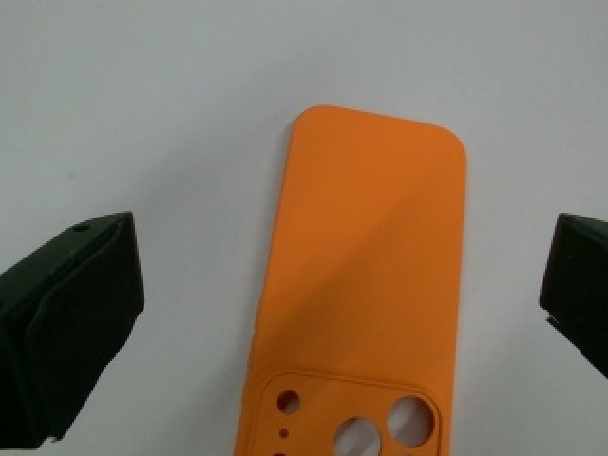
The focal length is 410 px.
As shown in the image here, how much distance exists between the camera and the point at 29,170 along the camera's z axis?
0.17 meters

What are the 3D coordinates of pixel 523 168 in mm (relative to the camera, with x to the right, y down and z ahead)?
(102, -28, 188)

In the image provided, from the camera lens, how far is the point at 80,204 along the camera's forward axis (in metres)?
0.17

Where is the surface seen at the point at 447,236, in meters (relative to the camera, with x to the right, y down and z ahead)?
(0.058, 0.003, 0.164)

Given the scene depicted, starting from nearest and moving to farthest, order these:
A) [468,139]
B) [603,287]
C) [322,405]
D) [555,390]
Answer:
[603,287]
[322,405]
[555,390]
[468,139]

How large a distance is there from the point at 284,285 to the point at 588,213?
144 mm

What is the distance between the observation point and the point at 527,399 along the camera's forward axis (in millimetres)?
162

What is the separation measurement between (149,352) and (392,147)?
0.13 metres

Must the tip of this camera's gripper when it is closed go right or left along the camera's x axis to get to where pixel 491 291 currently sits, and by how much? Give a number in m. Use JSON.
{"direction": "right", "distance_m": 0.066}

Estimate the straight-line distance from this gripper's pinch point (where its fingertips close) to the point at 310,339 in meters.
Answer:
0.06

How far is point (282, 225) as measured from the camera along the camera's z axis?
0.16 metres

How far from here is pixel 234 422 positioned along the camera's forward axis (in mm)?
153

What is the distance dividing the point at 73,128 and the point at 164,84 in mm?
42

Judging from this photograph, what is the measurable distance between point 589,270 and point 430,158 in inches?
4.51

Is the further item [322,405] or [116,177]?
[116,177]

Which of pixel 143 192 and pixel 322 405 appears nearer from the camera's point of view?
pixel 322 405

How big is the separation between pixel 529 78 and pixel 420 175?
87 millimetres

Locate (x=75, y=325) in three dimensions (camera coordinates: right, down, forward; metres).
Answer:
(-0.038, 0.016, 0.070)

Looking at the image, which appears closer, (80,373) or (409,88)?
(80,373)

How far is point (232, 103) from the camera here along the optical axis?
185 mm

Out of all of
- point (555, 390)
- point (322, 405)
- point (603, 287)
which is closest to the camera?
point (603, 287)

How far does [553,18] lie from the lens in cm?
21.1

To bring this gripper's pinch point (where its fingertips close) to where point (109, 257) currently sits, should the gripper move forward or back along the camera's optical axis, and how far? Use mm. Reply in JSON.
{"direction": "back", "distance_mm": 33}

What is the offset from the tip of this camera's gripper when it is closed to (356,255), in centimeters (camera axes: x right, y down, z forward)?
(0.7, 0.9, 4.8)

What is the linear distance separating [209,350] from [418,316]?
8.1cm

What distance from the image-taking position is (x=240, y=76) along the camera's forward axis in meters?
0.19

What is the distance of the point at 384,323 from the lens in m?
0.15
